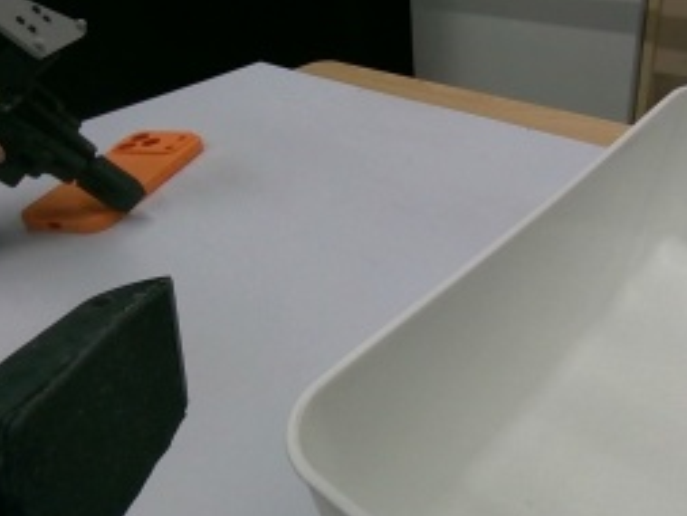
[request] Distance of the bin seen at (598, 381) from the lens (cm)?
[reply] 25 cm
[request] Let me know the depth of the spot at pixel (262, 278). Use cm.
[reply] 36 cm
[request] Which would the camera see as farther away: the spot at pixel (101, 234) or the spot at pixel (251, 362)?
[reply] the spot at pixel (101, 234)
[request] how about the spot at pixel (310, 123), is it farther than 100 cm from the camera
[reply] no
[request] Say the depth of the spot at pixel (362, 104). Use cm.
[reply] 59 cm
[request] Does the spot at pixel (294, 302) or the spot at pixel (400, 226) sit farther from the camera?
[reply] the spot at pixel (400, 226)
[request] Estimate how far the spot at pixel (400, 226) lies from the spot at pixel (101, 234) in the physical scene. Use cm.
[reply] 21 cm
